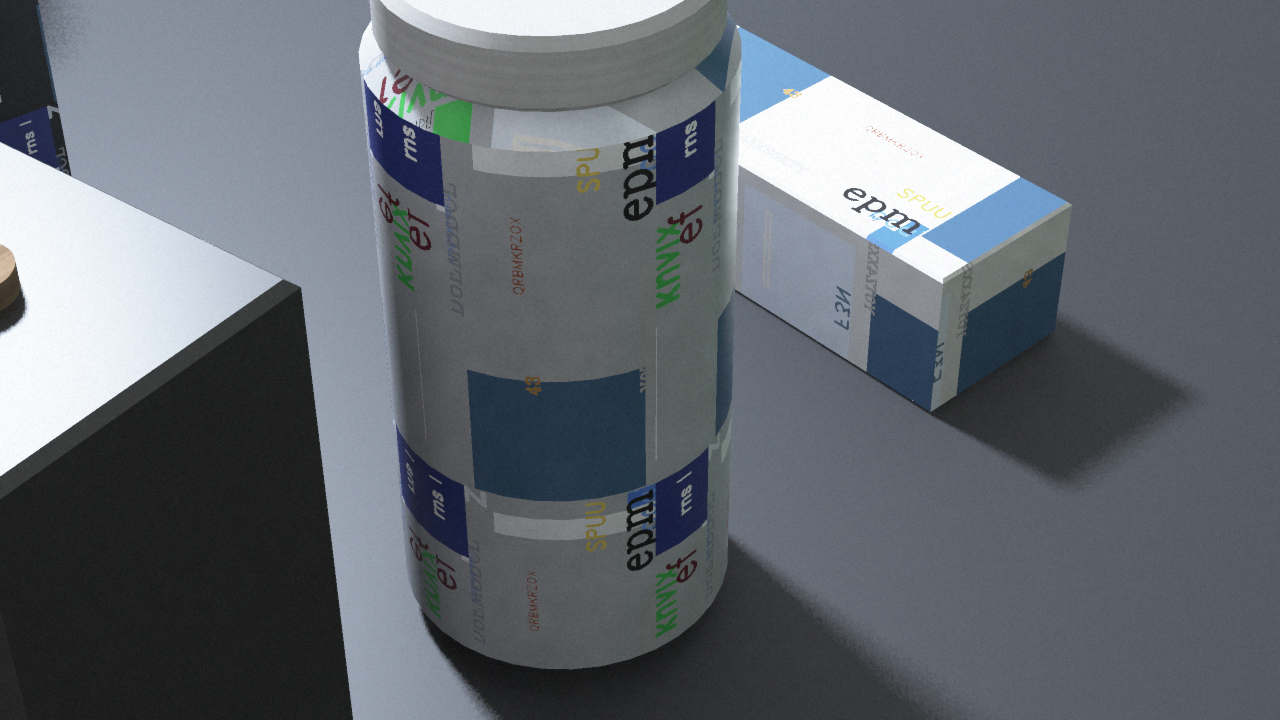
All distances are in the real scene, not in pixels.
Estimate the distance that separates pixel (356, 490) and pixel (518, 716).
Looks like 8.0 cm.
Distance of pixel (104, 366) from the lens?
36.3 cm from the camera.
Camera distance of pixel (993, 153)?
Around 63.1 cm.
how far away is pixel (909, 140) from the camera in this shot
56.4 cm from the camera.
Are the camera and pixel (518, 716) more than 70 cm apart? Yes or no?
No.
Does pixel (971, 636) or pixel (1040, 177) sit farther from the camera?
Pixel (1040, 177).
